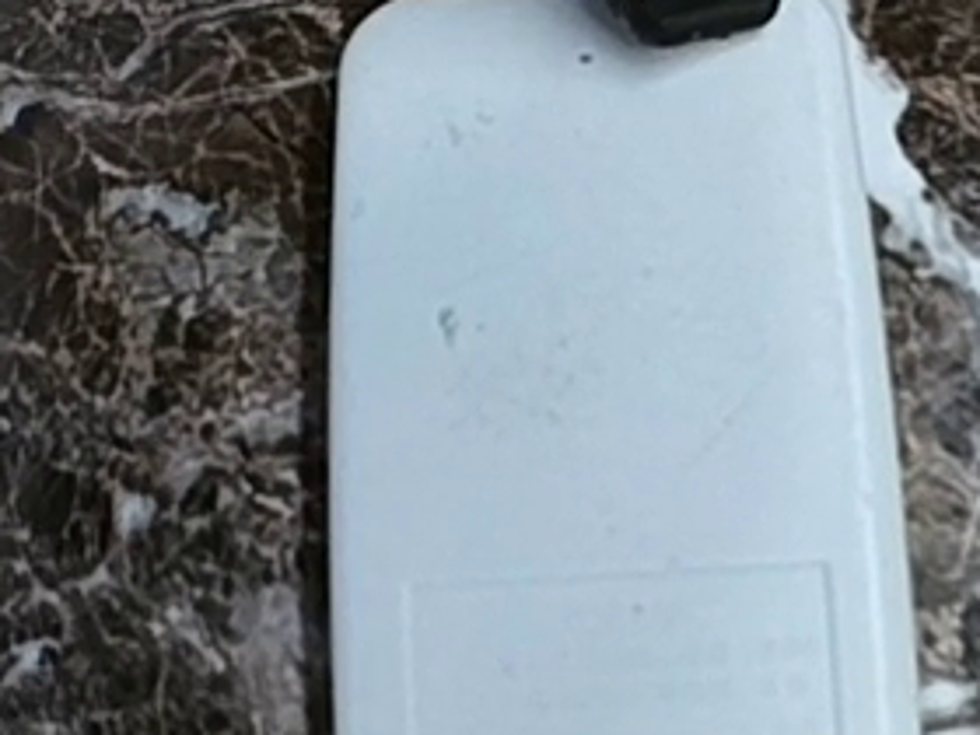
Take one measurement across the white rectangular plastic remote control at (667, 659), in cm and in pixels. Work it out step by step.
Real size ≈ 5.2 cm
Opposite edges: (338, 684), (910, 642)
Apparent size = √((910 − 338)² + (684 − 642)²) = 574 px
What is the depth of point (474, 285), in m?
0.11
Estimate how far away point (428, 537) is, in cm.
10.8
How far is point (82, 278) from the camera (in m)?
0.13
